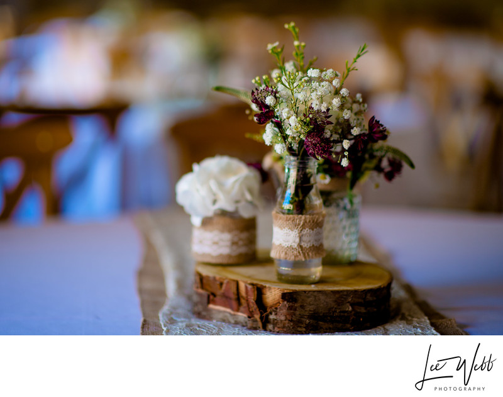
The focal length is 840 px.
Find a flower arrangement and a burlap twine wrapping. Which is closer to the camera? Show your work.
Flower arrangement: at (319, 118), depth ~ 91.9 cm
Burlap twine wrapping: at (224, 240), depth ~ 101.7 cm
Compare the depths: 91.9 < 101.7
Closer: flower arrangement
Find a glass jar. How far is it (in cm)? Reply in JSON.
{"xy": [298, 224], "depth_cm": 94.6}
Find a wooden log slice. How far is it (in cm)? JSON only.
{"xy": [294, 301], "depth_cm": 93.0}
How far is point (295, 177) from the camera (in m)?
0.954
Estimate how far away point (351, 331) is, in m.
0.943
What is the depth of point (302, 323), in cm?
93.4
